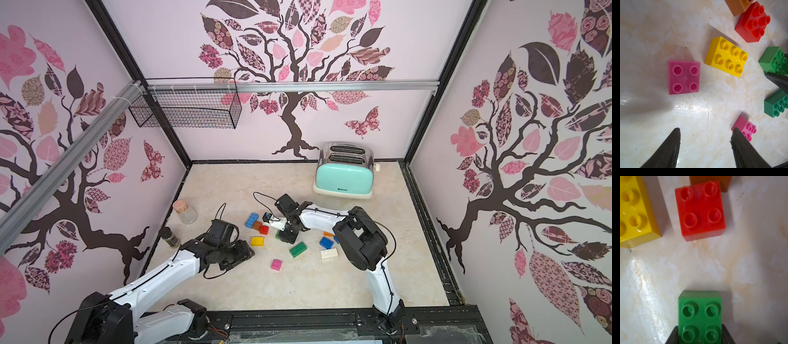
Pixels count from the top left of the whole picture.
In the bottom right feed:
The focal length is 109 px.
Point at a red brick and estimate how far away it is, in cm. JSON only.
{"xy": [700, 209], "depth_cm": 7.7}
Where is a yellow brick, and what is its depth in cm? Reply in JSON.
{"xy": [624, 209], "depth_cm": 7.7}
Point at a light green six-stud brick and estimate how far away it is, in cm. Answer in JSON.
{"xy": [700, 310], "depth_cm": 8.0}
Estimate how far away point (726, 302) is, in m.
0.098
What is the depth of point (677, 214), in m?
0.096
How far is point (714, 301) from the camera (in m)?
0.081
